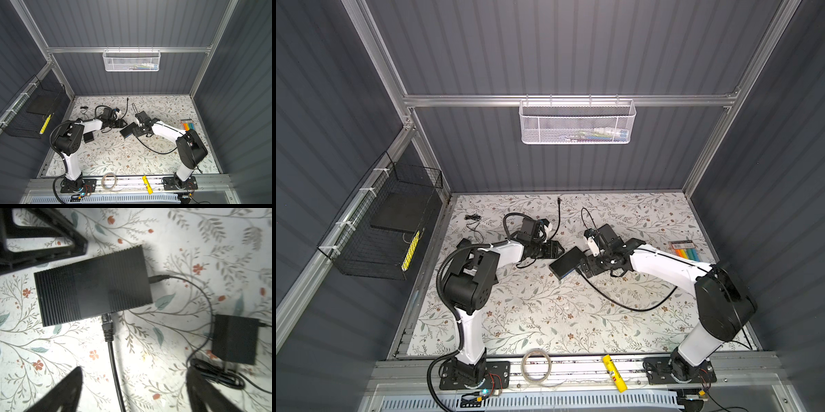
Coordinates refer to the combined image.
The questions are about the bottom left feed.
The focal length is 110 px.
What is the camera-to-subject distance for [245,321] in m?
0.127

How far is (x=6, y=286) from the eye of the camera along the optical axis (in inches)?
6.85

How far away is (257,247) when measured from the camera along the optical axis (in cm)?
14.6

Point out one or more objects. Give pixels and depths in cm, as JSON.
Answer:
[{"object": "plug", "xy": [107, 323], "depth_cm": 15.4}, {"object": "adapter", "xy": [235, 338], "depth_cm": 12.8}]

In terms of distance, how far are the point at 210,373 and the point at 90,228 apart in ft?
0.798

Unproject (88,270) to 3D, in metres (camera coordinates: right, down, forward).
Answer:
(-0.057, -0.045, 0.137)

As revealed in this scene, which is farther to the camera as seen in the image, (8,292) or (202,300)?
(8,292)

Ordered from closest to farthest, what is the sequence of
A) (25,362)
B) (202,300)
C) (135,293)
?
(135,293)
(202,300)
(25,362)

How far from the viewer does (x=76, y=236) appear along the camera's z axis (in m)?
0.110

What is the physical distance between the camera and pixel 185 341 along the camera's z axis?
15.6 cm

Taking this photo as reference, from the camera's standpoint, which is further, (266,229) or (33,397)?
(33,397)

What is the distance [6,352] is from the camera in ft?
0.577

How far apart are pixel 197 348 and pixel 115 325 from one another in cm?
11.5

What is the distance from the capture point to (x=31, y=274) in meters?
0.170

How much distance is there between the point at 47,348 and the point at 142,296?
0.525ft

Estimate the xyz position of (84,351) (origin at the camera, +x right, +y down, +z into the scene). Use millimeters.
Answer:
(-74, 56, 166)

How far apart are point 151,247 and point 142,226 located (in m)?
0.031

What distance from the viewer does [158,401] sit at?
16.0 centimetres
